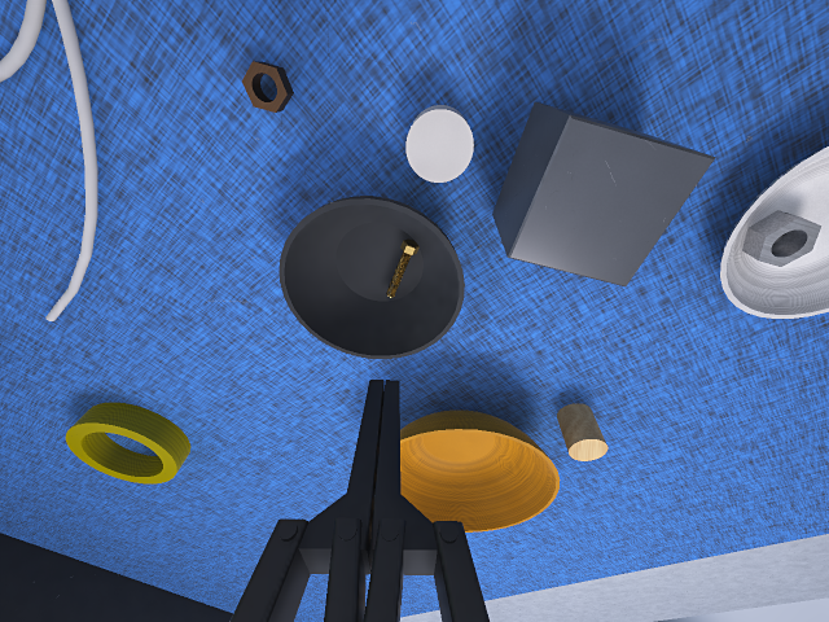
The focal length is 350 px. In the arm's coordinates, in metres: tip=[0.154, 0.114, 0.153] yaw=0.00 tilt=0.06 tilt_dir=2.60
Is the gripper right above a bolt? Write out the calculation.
Bolt: pixel (402, 266)
Spot straight below the gripper: (406, 263)
Offset right in the picture ≈ -0.002 m
Offset up in the picture ≈ 0.003 m
Picture right, in the arm's axes = (cos(yaw), sin(yaw)) = (cos(0.00), sin(0.00)) = (1.000, 0.000)
Picture up, in the arm's axes = (-sin(yaw), cos(yaw)) = (0.000, 1.000)
Move = offset right · picture right + offset up · picture up = -0.002 · (1.000, 0.000) + 0.003 · (0.000, 1.000) = (-0.002, 0.003) m
Target = tip + move = (0.154, 0.114) + (-0.002, 0.003) = (0.152, 0.117) m
Distance to move = √((-0.002)² + 0.003²) = 0.004 m
Lined up (within 0.02 m)? 0.004 < 0.02, so yes
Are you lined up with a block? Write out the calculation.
Block: pixel (591, 195)
Spot straight below the gripper: (406, 263)
Offset right in the picture ≈ 0.080 m
Offset up in the picture ≈ 0.065 m
Picture right, in the arm's axes = (cos(yaw), sin(yaw)) = (cos(0.00), sin(0.00)) = (1.000, 0.000)
Picture up, in the arm's axes = (-sin(yaw), cos(yaw)) = (0.000, 1.000)
Move = offset right · picture right + offset up · picture up = 0.080 · (1.000, 0.000) + 0.065 · (0.000, 1.000) = (0.080, 0.065) m
Target = tip + move = (0.154, 0.114) + (0.080, 0.065) = (0.234, 0.179) m
Distance to move = √(0.080² + 0.065²) = 0.103 m
Lined up (within 0.02 m)? 0.103 ≥ 0.02, so no
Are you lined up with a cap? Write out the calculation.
Cap: pixel (439, 144)
Spot straight below the gripper: (406, 263)
Offset right in the picture ≈ 0.017 m
Offset up in the picture ≈ 0.075 m
Picture right, in the arm's axes = (cos(yaw), sin(yaw)) = (cos(0.00), sin(0.00)) = (1.000, 0.000)
Picture up, in the arm's axes = (-sin(yaw), cos(yaw)) = (0.000, 1.000)
Move = offset right · picture right + offset up · picture up = 0.017 · (1.000, 0.000) + 0.075 · (0.000, 1.000) = (0.017, 0.075) m
Target = tip + move = (0.154, 0.114) + (0.017, 0.075) = (0.171, 0.189) m
Distance to move = √(0.017² + 0.075²) = 0.077 m
Lined up (within 0.02 m)? 0.077 ≥ 0.02, so no
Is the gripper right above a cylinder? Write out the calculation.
Cylinder: pixel (582, 432)
Spot straight below the gripper: (406, 263)
Offset right in the picture ≈ 0.143 m
Offset up in the picture ≈ -0.130 m
Picture right, in the arm's axes = (cos(yaw), sin(yaw)) = (cos(0.00), sin(0.00)) = (1.000, 0.000)
Picture up, in the arm's axes = (-sin(yaw), cos(yaw)) = (0.000, 1.000)
Move = offset right · picture right + offset up · picture up = 0.143 · (1.000, 0.000) + (-0.130) · (0.000, 1.000) = (0.143, -0.130) m
Target = tip + move = (0.154, 0.114) + (0.143, -0.130) = (0.297, -0.016) m
Distance to move = √(0.143² + (-0.130)²) = 0.193 m
Lined up (within 0.02 m)? 0.193 ≥ 0.02, so no
